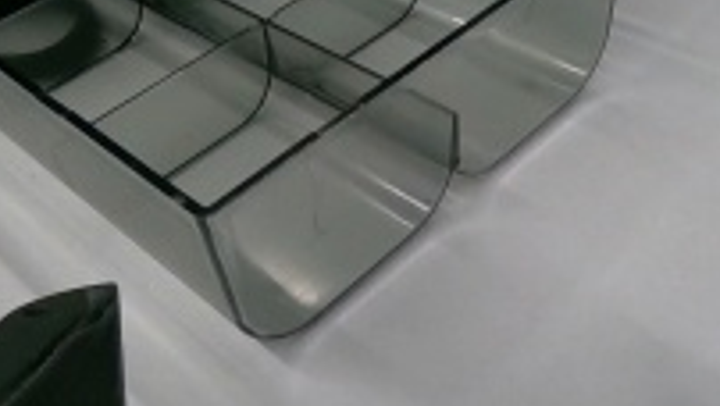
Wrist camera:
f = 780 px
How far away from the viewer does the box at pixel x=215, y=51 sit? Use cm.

20.6

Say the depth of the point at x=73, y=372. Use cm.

7.1

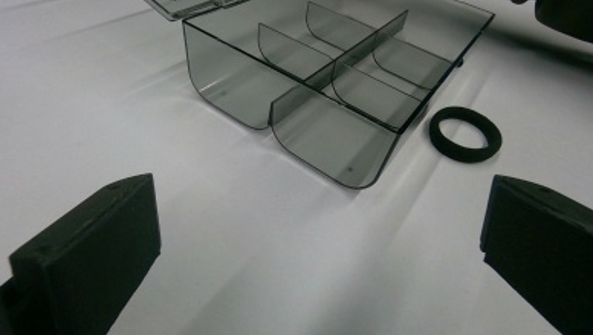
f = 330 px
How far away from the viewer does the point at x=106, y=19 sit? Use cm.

24.6

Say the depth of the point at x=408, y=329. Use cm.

12.7

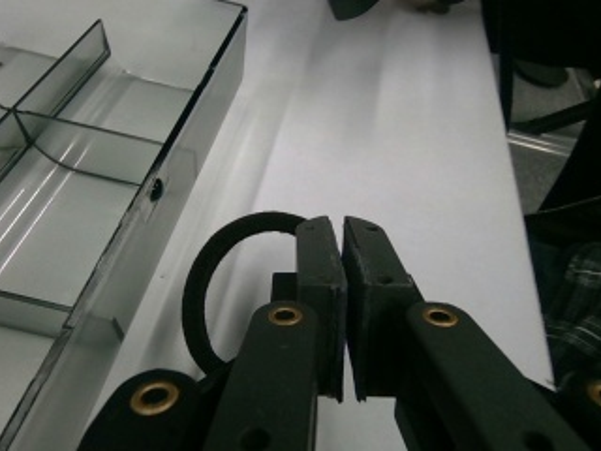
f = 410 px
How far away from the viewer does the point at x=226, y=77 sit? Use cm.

15.0

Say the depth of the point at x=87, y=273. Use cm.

13.1

